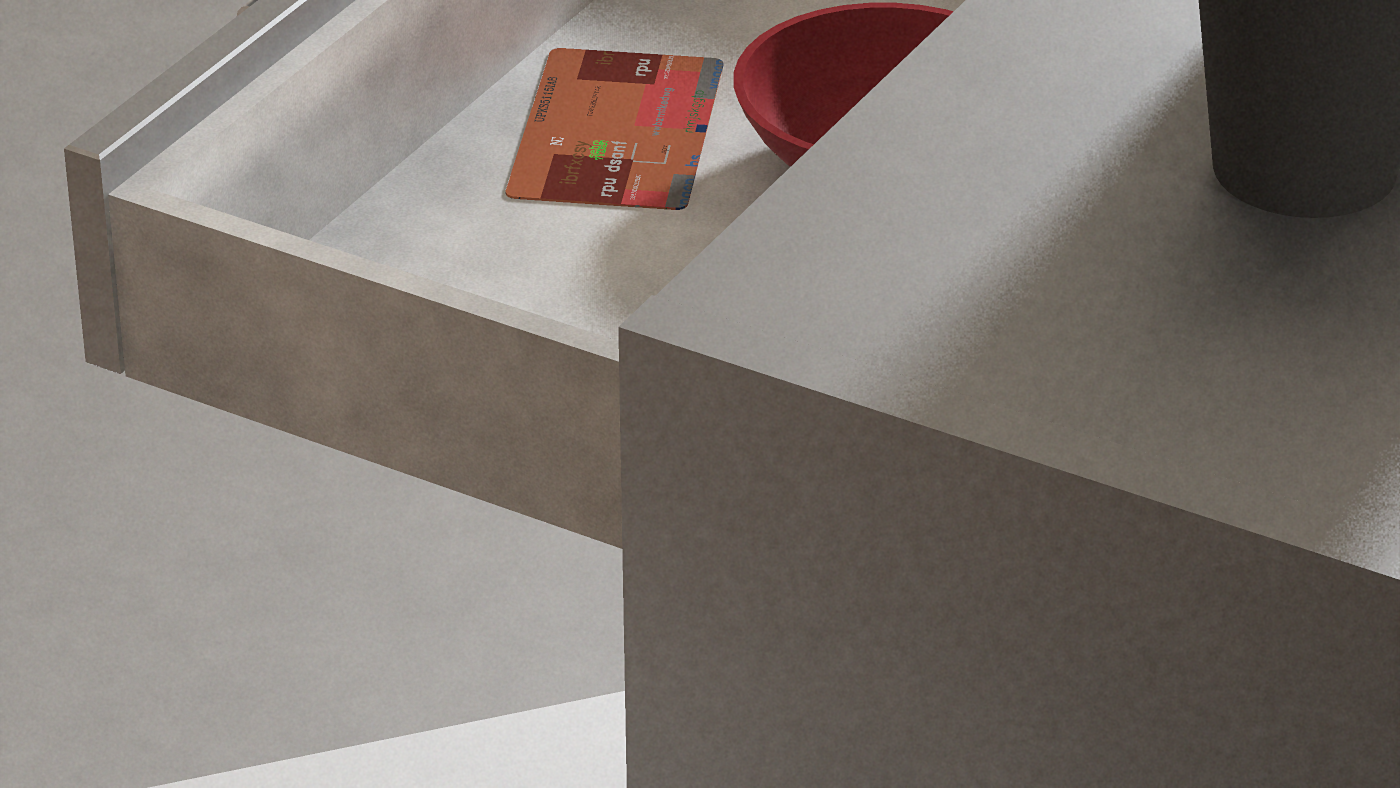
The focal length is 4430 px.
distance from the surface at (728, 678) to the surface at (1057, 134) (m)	0.17
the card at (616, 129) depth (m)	1.33
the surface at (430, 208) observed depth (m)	1.29
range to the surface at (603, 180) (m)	1.30
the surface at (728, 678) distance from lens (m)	1.13
